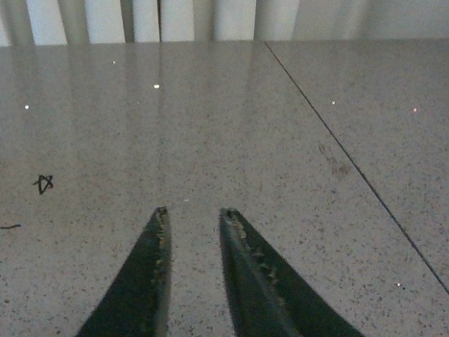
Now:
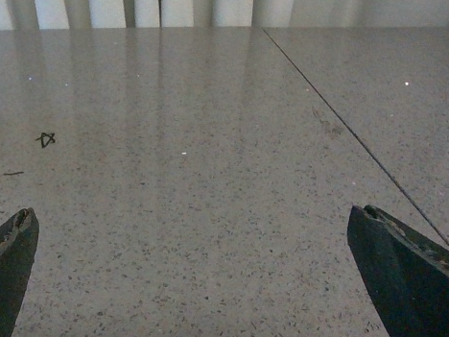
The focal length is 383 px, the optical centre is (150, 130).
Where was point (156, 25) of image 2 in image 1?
[156, 40]
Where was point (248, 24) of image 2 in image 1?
[251, 38]
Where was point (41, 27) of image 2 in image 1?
[37, 43]
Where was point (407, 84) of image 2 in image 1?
[415, 110]
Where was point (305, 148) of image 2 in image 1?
[312, 192]
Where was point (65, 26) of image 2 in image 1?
[62, 41]
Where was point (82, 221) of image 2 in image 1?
[81, 287]
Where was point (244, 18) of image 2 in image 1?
[246, 31]
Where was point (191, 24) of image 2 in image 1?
[192, 38]
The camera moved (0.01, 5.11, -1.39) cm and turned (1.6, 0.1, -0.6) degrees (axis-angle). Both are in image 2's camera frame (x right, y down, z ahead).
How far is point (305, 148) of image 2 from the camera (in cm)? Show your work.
Match in image 1: (312, 192)
Lens distortion: small
With the camera's turn undone = (312, 192) rotated by (-1.6, -0.1, 0.6) degrees = (311, 205)
Shift in y = 205 − 148 = 57 px
Pixels from centre = 205 − 130 = 75 px
Depth = (focal length × move down − pixels from centre × move ahead) ÷ shift = (383 × 5.11 − 75 × (-1.39)) ÷ 57 = (1957.13 − (-104.25)) ÷ 57 = 2061.38 ÷ 57 = 36.2 cm
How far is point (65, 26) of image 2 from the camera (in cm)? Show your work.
Match in image 1: (62, 41)
Lens distortion: small
With the camera's turn undone = (62, 41) rotated by (-1.6, -0.1, 0.6) degrees = (63, 51)
Shift in y = 51 − 26 = 25 px
Pixels from centre = 51 − 130 = -79 px
Depth = (focal length × move down − pixels from centre × move ahead) ÷ shift = (383 × 5.11 − (-79) × (-1.39)) ÷ 25 = (1957.13 − 109.81) ÷ 25 = 1847.32 ÷ 25 = 73.9 cm
